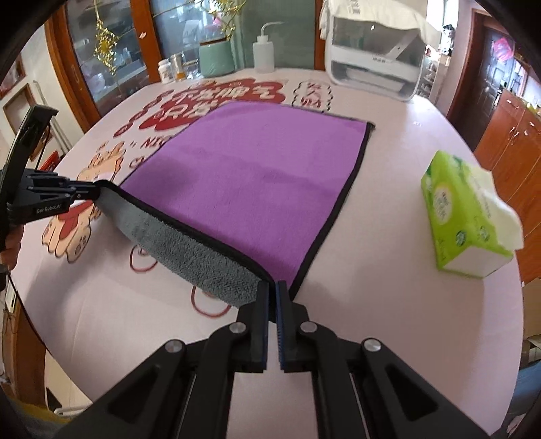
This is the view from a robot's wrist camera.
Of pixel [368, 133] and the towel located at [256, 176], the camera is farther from pixel [368, 133].
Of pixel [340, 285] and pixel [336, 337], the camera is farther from pixel [340, 285].
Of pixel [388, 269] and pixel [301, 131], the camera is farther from pixel [301, 131].
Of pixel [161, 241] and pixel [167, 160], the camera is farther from pixel [167, 160].
